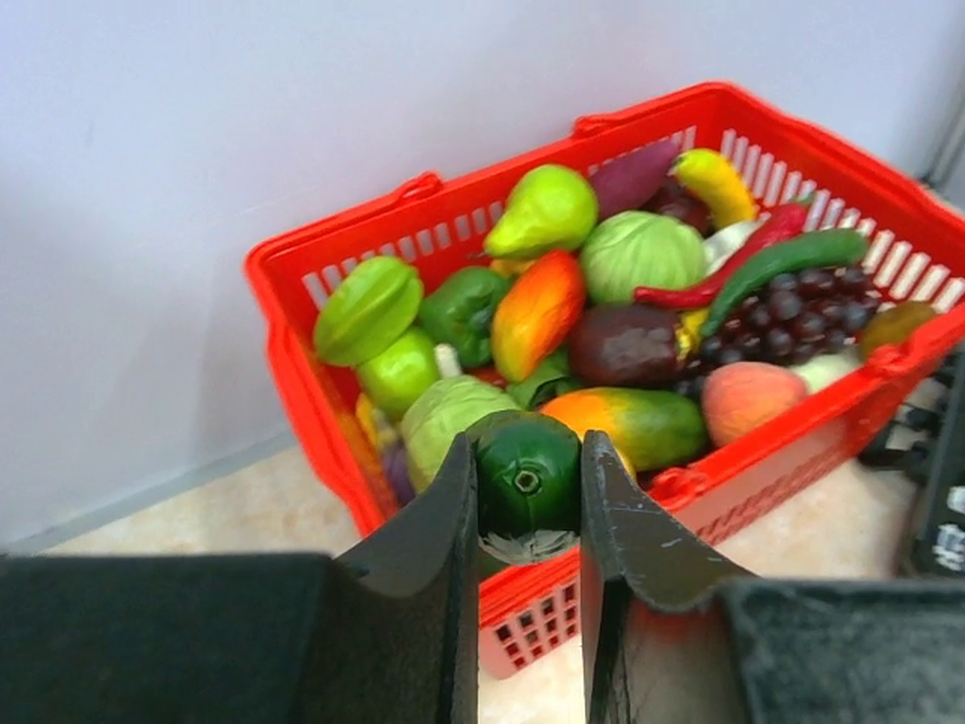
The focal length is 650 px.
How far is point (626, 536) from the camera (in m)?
0.088
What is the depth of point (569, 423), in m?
0.414
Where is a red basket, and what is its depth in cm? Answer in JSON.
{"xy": [934, 260], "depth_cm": 46.1}
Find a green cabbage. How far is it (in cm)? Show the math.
Location: (646, 249)
Opposite edges: (582, 269), (700, 238)
Apparent size = √((700 - 582)² + (269 - 238)²) = 122 px
Real size ≈ 9.4 cm
Depth = focal length × real size / apparent size = 650 × 9.4 / 122 = 50.1 cm
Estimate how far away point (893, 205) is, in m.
0.476
